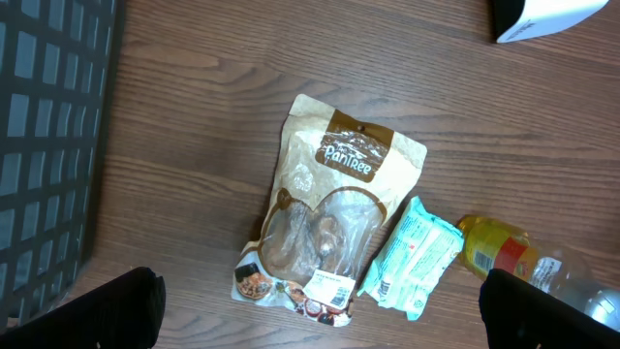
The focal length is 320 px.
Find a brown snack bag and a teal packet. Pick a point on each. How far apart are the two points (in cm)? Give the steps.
Brown snack bag: pixel (350, 163), depth ≈ 33.7 cm
Teal packet: pixel (420, 250), depth ≈ 33.8 cm
Offset across the image ≈ 12.1 cm
Depth offset = 33.8 - 33.7 = 0.1 cm
Distance = √(offset across the image² + depth offset²) = √(12.1² + 0.1²) = 12.1 cm
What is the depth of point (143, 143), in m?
0.334
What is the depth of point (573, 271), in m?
0.238
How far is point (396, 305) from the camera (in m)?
0.352
